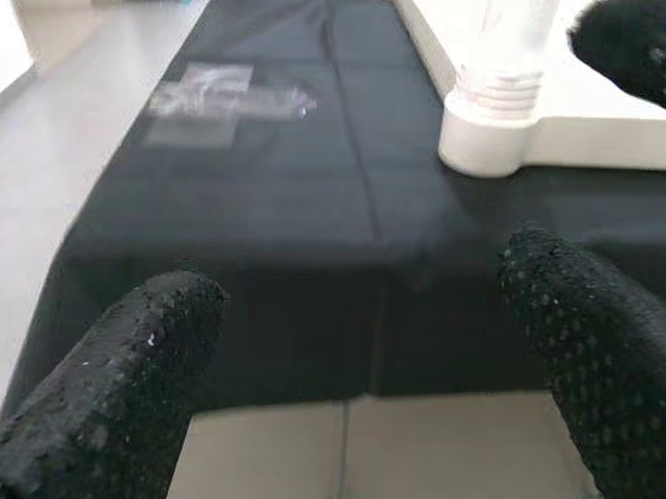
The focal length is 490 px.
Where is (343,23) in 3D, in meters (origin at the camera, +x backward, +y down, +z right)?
(-0.506, -0.237, 0.011)

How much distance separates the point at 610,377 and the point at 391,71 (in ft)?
1.219

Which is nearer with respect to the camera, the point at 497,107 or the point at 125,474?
the point at 125,474

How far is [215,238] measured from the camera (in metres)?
0.219

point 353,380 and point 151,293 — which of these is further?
point 353,380

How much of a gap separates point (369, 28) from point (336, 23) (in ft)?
0.116

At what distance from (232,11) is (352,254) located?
1.375ft

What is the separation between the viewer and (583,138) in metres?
0.271

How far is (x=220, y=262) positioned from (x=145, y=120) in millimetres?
145

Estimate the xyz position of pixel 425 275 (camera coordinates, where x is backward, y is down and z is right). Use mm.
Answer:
(-220, 12, 41)

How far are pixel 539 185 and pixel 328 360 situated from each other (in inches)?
5.89

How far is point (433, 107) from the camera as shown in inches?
13.67

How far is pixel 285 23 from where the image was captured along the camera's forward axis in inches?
19.63

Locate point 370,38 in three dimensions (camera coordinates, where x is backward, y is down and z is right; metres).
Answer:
(-0.467, -0.204, 0.036)

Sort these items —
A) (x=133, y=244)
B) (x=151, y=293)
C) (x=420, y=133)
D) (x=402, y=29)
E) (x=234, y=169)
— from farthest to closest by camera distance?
(x=402, y=29)
(x=420, y=133)
(x=234, y=169)
(x=133, y=244)
(x=151, y=293)

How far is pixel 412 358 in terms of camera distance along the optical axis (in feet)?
0.789

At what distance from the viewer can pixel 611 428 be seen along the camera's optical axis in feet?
0.223

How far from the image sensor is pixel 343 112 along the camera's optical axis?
33.3cm

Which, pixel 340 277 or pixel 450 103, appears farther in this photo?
pixel 450 103

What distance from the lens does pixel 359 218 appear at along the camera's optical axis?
0.776 ft

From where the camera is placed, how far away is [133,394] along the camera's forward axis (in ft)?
0.211

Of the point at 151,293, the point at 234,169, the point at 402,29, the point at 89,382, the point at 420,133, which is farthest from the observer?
the point at 402,29

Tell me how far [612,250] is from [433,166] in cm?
10.2
